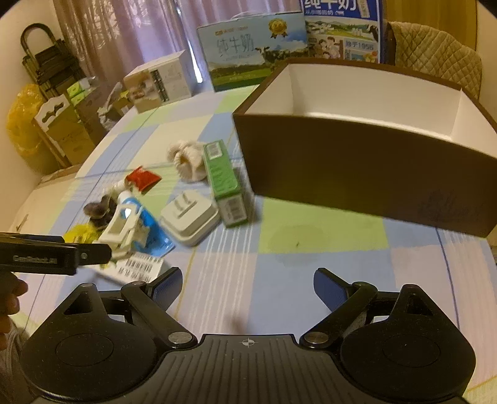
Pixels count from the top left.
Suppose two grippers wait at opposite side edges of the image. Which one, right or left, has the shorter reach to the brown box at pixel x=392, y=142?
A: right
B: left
A
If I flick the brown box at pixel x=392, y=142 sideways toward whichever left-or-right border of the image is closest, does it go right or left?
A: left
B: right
B
